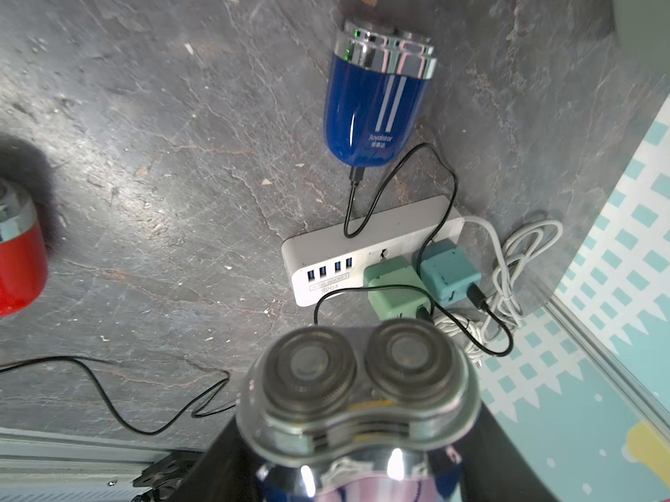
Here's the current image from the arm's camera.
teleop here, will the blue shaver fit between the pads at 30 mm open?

no

